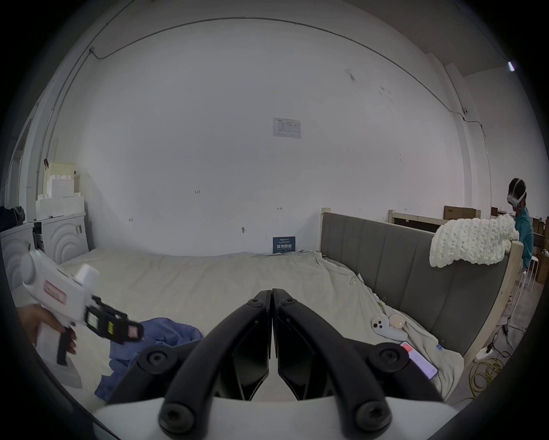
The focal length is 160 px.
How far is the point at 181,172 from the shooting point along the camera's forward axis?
1055 mm

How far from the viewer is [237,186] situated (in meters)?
1.147

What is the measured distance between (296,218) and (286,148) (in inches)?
21.87

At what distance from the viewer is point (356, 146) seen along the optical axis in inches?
50.19

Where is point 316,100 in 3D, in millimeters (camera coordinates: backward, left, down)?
(-1157, -365, -1054)

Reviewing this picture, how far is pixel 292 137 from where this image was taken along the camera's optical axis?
116.9cm

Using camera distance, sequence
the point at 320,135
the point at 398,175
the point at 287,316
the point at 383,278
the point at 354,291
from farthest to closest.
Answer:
the point at 398,175 → the point at 320,135 → the point at 354,291 → the point at 383,278 → the point at 287,316

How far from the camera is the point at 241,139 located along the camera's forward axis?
1106mm

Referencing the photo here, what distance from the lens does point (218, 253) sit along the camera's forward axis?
117.9 cm

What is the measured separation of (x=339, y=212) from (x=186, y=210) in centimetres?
123.3

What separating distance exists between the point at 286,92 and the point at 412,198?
5.872ft

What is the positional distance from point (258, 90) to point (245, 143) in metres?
0.514

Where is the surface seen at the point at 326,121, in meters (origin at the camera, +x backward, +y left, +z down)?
(-1.199, -0.452, -0.854)

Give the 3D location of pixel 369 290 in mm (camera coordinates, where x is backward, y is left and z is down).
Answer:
(-559, -393, 292)

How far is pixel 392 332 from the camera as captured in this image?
32.3cm

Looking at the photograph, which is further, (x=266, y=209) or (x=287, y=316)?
(x=266, y=209)

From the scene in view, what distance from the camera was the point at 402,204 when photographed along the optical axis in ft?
4.767

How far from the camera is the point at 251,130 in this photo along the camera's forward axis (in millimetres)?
1108

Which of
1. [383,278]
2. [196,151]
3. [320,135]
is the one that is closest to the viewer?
[383,278]

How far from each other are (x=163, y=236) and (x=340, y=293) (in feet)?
4.154

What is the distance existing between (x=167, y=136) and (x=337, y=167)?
4.684 feet

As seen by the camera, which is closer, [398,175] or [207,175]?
[207,175]

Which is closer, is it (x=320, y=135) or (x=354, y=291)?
(x=354, y=291)
